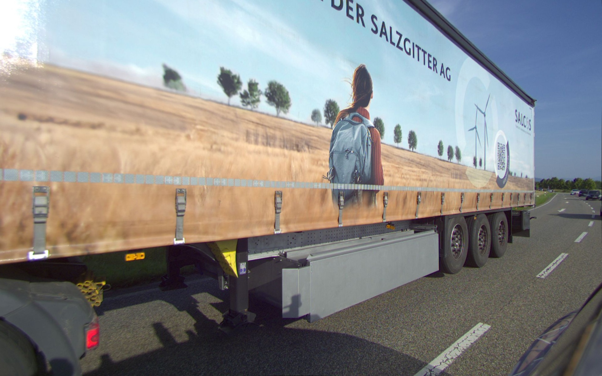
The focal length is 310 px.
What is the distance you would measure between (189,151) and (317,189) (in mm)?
1277

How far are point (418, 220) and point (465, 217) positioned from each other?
90 cm

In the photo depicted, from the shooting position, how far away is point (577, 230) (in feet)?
37.0

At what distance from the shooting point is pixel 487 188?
6.04 meters

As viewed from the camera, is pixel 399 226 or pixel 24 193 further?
pixel 399 226

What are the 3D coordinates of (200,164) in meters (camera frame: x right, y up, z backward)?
(-0.78, 0.16, -2.54)

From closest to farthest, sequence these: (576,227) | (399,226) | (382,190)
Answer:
(382,190), (399,226), (576,227)

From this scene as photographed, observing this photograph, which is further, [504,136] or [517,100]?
[517,100]

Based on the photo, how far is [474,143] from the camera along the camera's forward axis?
5.50 m

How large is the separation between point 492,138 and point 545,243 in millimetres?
4562

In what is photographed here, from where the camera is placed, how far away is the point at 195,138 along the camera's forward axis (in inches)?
94.8

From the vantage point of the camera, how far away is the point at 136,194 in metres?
2.18

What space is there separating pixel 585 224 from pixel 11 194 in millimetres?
18311

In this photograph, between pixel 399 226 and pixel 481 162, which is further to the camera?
pixel 481 162

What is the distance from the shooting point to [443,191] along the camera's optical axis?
497cm

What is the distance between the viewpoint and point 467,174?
206 inches

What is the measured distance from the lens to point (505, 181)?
6.65m

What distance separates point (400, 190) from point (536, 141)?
7.34 metres

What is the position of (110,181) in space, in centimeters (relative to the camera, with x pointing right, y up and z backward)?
(-101, 1, -169)

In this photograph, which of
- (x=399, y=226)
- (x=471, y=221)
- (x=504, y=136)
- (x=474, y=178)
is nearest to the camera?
(x=399, y=226)

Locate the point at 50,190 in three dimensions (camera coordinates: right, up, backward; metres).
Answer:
(-1.42, -0.03, -1.80)

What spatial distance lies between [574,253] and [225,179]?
879 centimetres

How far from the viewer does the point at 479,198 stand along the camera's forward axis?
561 cm
